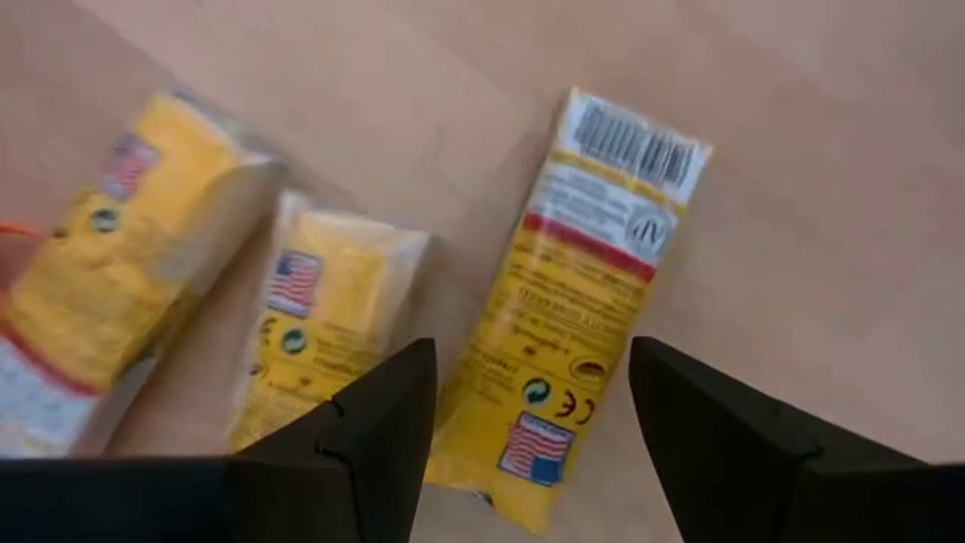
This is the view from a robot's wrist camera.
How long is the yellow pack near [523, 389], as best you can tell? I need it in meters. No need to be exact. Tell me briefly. The real-world length of the yellow pack near [523, 389] comes to approximately 0.09 m.
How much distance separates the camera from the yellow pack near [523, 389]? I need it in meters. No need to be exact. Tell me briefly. The range from the camera to the yellow pack near [523, 389] is 0.10 m.
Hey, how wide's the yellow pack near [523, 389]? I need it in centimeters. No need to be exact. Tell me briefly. The width across the yellow pack near [523, 389] works out to 3 cm.
